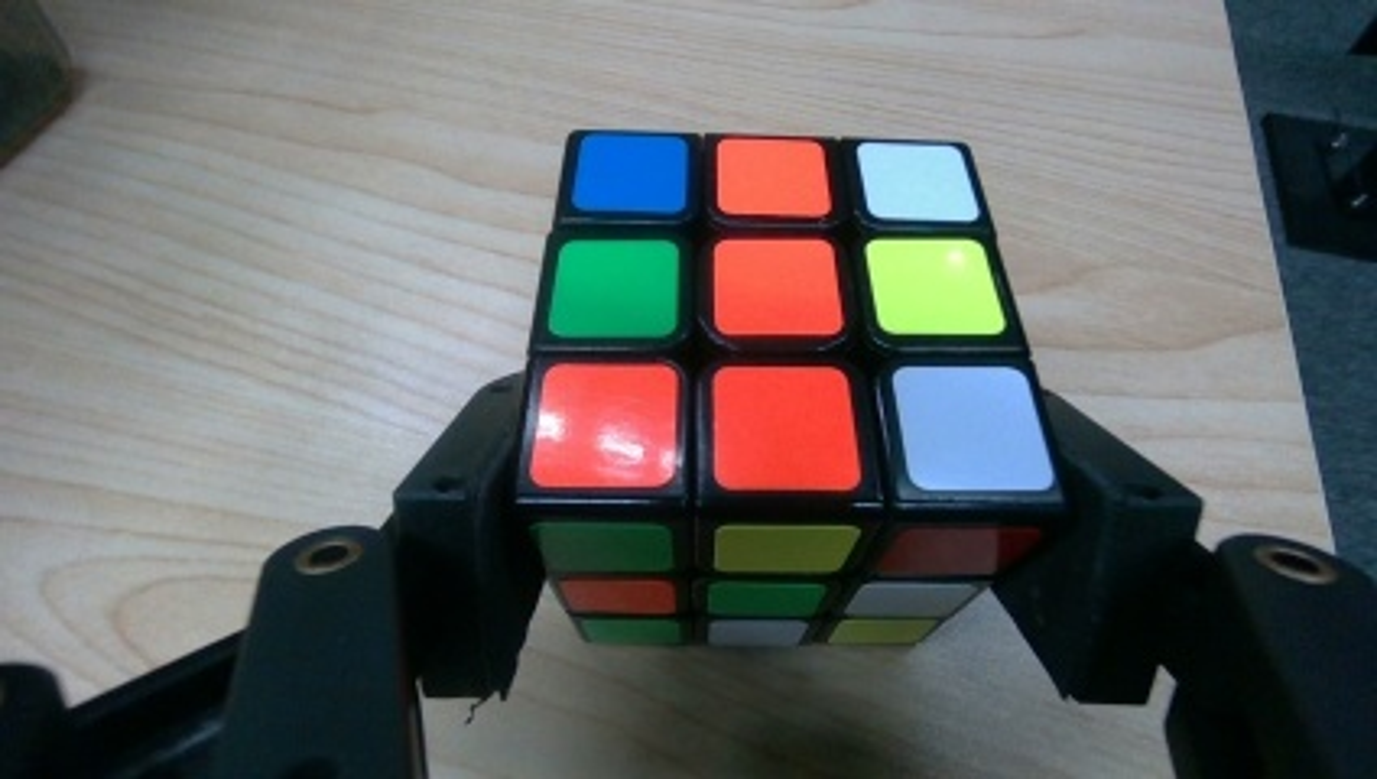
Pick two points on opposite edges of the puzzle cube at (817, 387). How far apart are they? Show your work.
Real size ≈ 5.0 cm
Opposite edges: (527, 387), (1037, 387)
Size in the image = 1037 − 527 = 510 px
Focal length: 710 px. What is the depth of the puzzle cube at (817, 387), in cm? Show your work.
Depth = focal length × real size ÷ size in the image = 710 × 5.0 ÷ 510 = 7.0 cm
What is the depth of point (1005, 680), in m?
0.112
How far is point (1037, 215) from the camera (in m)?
0.168
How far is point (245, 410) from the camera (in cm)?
13.9
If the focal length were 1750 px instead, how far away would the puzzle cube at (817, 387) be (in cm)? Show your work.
Depth = focal length × real size ÷ size in the image = 1750 × 5.0 ÷ 510 = 17.2 cm
